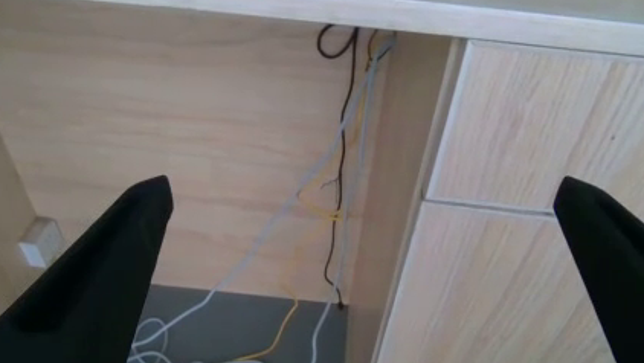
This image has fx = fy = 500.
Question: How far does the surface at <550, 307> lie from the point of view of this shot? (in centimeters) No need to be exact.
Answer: Close to 47 centimeters.

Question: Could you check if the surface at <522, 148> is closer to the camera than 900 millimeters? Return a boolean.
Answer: True

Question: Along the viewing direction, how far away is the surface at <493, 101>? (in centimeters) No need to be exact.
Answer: That's 35 centimeters.

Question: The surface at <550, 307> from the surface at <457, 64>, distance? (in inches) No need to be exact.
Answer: Best guess: 11 inches.

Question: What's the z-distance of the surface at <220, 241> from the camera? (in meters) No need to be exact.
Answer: Close to 1.18 meters.

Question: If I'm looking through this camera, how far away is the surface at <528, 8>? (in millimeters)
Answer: 308 millimeters, roughly.

